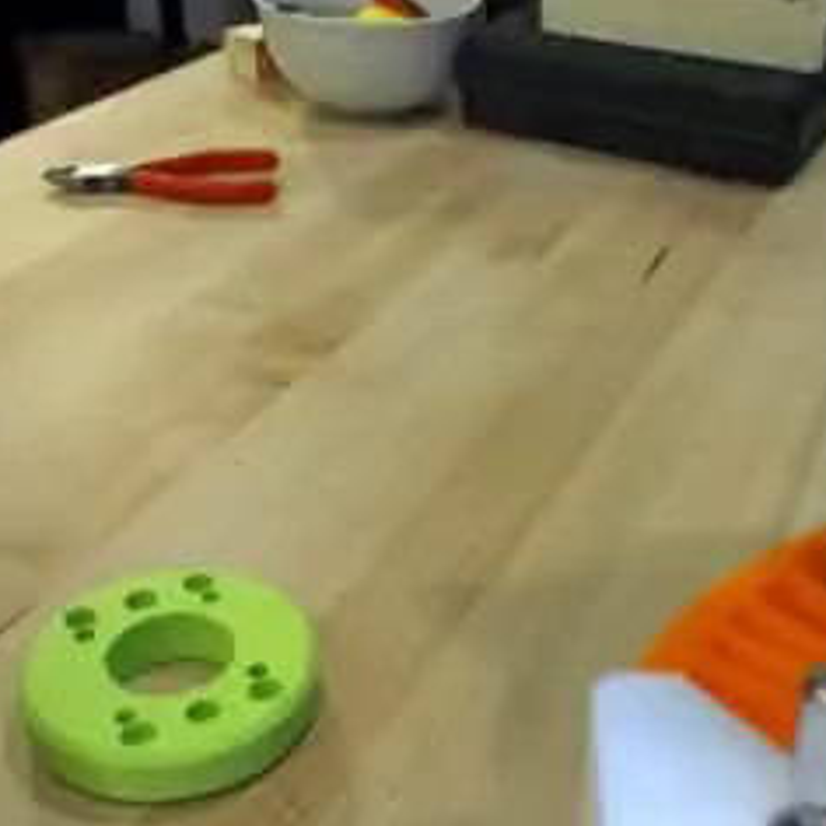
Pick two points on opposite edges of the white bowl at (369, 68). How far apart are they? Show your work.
Physical span ≈ 12.5 cm
Edges: (267, 40), (460, 40)
Apparent span = 460 - 267 = 193 px
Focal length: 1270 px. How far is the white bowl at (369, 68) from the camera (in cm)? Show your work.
Depth = focal length × physical span / apparent span = 1270 × 12.5 / 193 = 82.3 cm
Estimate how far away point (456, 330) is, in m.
0.615
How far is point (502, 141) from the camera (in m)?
0.836
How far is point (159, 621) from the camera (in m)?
0.403
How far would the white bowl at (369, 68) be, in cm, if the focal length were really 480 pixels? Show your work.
Depth = focal length × physical span / apparent span = 480 × 12.5 / 193 = 31.1 cm
